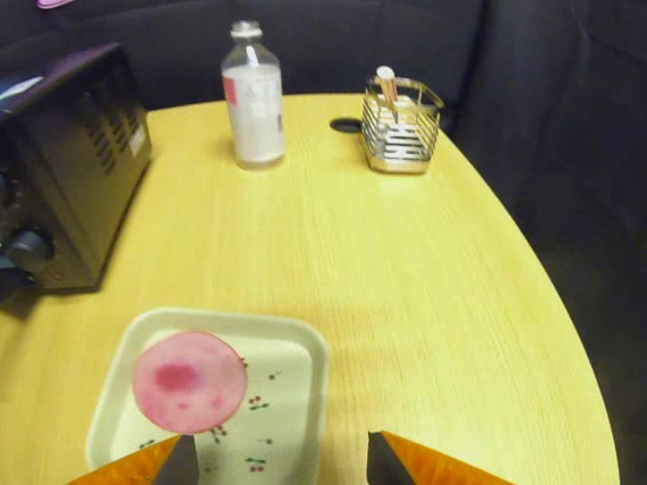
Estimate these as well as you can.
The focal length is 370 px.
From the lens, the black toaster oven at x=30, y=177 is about 19 cm away.
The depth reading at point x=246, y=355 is 24 cm.
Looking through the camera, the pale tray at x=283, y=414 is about 21 cm away.
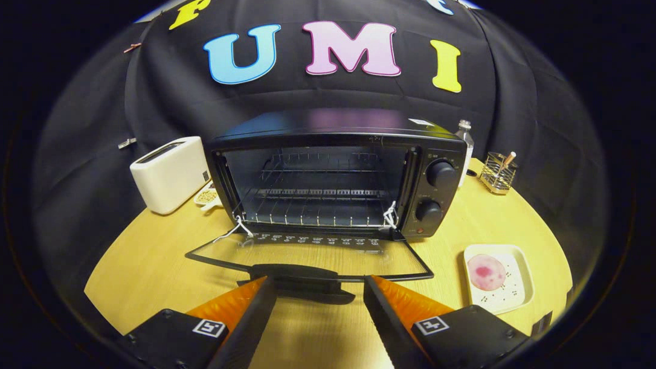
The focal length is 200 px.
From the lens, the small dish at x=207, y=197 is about 42 cm away.
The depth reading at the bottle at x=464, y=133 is 39 cm.
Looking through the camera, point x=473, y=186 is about 43 cm away.
